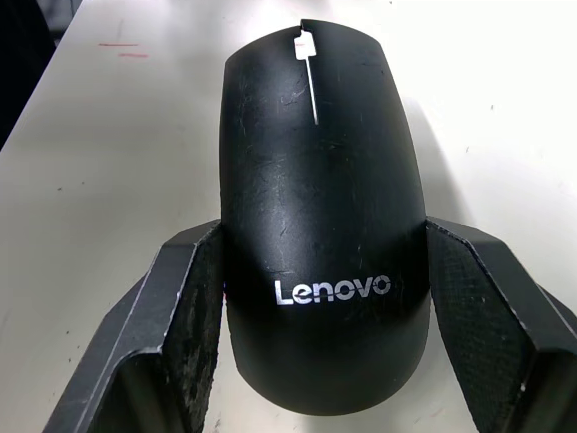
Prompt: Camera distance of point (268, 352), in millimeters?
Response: ~84 millimeters

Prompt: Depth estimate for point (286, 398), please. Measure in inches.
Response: ~3.4 inches

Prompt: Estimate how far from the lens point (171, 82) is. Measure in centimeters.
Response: ~19.9 centimeters

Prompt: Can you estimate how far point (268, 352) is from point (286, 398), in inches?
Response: ~0.4 inches

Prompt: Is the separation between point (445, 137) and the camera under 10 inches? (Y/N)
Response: Y

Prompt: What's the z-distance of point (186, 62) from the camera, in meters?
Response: ~0.210 meters

